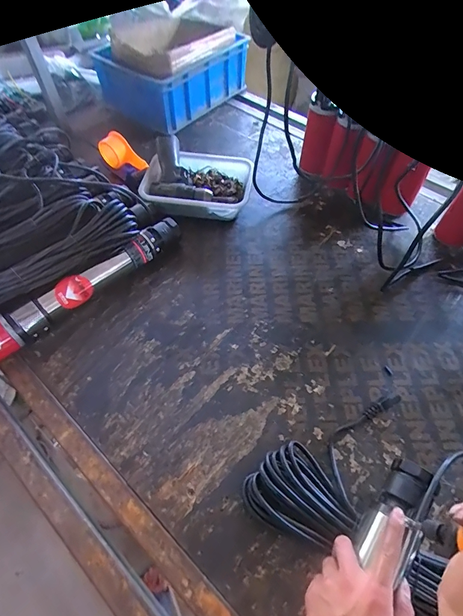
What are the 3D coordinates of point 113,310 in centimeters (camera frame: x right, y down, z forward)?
(-22.8, 0.5, 67.0)

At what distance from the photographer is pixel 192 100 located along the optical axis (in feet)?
3.516

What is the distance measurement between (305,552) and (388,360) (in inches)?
13.07

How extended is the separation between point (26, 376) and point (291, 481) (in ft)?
1.530

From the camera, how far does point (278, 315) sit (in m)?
0.670

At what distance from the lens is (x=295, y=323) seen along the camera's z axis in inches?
25.96

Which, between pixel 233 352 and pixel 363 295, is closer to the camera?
pixel 233 352

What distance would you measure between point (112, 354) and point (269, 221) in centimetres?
46.4

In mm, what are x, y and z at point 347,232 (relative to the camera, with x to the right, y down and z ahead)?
(270, -177, 809)

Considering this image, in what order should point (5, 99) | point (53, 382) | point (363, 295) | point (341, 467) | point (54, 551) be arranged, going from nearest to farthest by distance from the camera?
1. point (341, 467)
2. point (53, 382)
3. point (363, 295)
4. point (5, 99)
5. point (54, 551)

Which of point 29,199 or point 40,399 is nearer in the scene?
point 40,399

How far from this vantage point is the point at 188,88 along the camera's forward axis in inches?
40.44

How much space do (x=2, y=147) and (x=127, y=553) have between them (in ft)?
4.077

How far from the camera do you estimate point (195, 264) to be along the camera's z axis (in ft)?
2.434

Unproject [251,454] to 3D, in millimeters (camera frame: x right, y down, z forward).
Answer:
(30, 223, 529)

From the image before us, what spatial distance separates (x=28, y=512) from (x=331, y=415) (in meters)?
1.275

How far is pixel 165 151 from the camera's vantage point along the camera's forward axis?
2.736 ft

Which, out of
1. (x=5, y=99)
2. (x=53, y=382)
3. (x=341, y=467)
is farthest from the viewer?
(x=5, y=99)

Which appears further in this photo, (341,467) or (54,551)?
(54,551)

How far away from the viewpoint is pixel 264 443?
0.538 metres

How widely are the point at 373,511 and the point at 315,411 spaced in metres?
0.166

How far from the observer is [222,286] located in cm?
70.9

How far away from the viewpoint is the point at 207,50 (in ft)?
3.375
